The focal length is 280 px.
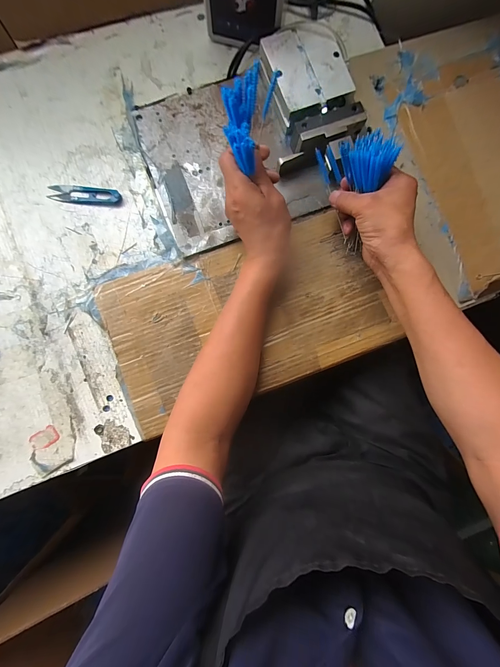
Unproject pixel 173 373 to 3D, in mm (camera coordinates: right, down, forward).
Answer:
(-105, 55, 379)

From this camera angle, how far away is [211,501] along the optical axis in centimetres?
25.6

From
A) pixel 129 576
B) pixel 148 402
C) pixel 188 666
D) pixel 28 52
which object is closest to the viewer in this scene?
pixel 188 666

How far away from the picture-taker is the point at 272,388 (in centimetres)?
38.4

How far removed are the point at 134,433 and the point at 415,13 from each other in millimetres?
969

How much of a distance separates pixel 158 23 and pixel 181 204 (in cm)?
30.1

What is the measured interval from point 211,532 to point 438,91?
0.658 metres

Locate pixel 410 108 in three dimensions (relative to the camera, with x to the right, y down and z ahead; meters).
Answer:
(0.240, -0.336, 0.415)

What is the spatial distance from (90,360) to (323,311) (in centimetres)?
33.1

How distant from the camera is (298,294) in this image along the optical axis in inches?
15.39

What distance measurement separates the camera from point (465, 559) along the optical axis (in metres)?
0.195

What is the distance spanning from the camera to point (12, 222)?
0.392 metres

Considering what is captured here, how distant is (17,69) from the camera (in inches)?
16.28

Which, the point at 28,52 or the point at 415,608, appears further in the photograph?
the point at 28,52

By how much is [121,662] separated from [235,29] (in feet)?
2.228

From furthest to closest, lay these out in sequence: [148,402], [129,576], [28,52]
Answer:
[28,52] > [148,402] > [129,576]

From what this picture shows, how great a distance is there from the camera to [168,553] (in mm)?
217

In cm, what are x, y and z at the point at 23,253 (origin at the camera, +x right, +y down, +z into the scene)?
(-31.9, -11.3, 39.0)

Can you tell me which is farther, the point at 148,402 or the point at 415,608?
the point at 148,402

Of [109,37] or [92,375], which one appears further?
[109,37]

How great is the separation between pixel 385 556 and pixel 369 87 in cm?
57.6

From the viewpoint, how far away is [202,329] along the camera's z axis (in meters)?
0.387

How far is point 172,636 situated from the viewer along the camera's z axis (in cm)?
17.6
